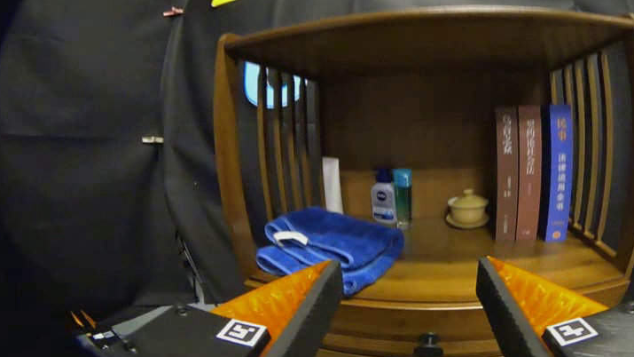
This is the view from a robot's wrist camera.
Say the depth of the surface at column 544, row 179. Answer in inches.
Roughly 14.1 in from the viewpoint.
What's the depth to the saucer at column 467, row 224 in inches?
I'd say 19.4 in.
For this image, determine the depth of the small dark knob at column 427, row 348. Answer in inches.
It's 11.0 in away.
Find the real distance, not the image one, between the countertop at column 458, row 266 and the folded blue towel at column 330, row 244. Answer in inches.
It's about 7.5 in.
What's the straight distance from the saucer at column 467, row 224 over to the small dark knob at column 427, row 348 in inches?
They're about 12.0 in apart.
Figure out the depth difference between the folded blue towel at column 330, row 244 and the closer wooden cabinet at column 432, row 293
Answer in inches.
That's about 3.0 in.
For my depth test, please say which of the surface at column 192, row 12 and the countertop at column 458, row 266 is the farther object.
That would be the surface at column 192, row 12.
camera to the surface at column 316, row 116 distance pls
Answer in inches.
It's 26.0 in away.
